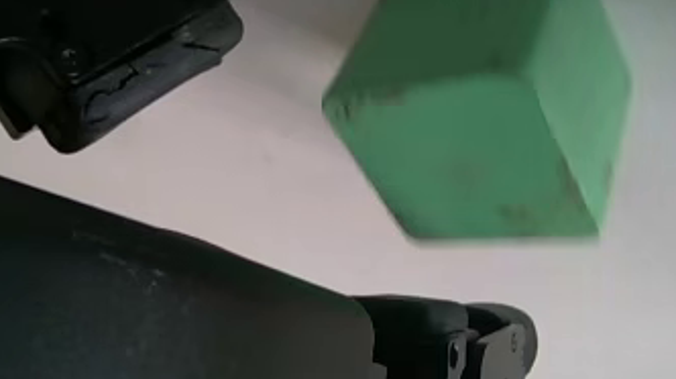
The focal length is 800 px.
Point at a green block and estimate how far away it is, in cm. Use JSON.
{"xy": [477, 100], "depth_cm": 15.4}
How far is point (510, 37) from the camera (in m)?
0.155
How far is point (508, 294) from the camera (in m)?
0.273
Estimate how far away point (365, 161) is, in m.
0.180
